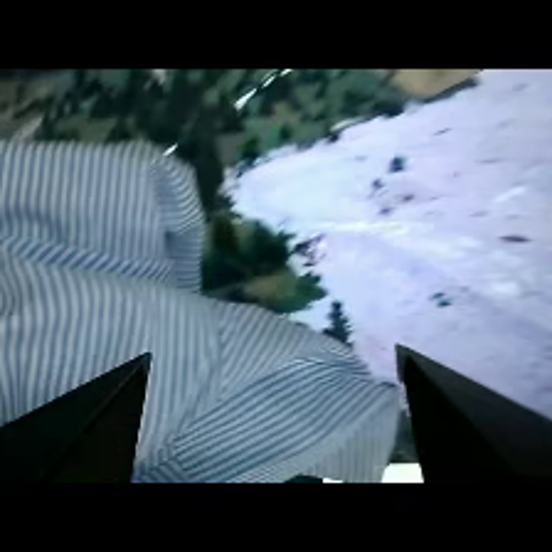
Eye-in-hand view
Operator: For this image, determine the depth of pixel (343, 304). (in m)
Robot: 0.348 m.
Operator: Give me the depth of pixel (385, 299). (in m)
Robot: 0.348 m.
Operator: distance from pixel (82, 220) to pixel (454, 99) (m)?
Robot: 0.218 m.
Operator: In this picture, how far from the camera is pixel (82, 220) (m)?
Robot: 0.331 m.
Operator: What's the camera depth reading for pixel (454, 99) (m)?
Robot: 0.329 m.
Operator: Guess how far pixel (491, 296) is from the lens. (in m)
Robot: 0.345 m.
